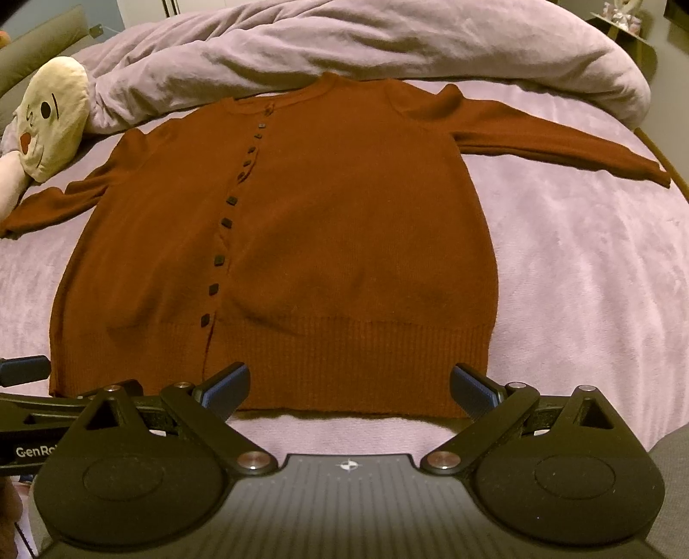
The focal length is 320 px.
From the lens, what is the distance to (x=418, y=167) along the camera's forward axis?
310 mm

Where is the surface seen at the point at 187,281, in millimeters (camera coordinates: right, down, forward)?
(-142, -8, 259)

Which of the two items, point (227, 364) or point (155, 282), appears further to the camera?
point (155, 282)

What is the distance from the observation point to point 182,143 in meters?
0.414

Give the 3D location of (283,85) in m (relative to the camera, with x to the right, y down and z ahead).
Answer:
(-0.114, -0.360, 0.476)

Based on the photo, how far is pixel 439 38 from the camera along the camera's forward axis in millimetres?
410

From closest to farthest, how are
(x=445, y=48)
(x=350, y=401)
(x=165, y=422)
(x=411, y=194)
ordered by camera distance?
(x=165, y=422) < (x=350, y=401) < (x=411, y=194) < (x=445, y=48)

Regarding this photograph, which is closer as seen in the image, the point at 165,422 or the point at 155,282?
the point at 165,422

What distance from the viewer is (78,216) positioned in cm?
36.5

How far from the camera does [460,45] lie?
0.413 metres

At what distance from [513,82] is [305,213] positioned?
20.26 inches

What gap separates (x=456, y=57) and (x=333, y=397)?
56.1 centimetres

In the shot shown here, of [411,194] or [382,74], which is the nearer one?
[411,194]

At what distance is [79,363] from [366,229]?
12.49 inches

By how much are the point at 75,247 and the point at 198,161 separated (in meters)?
0.205

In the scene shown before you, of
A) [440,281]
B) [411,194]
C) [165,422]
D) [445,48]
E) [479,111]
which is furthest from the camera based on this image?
[445,48]

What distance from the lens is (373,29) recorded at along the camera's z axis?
1.407ft

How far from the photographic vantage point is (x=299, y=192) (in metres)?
0.301

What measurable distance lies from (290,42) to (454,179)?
16.54 inches

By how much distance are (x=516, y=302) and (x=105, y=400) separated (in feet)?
0.862

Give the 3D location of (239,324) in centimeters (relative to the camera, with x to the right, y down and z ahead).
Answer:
(-8.2, 2.6, 23.1)

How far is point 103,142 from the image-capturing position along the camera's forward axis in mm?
497

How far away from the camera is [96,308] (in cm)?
26.1
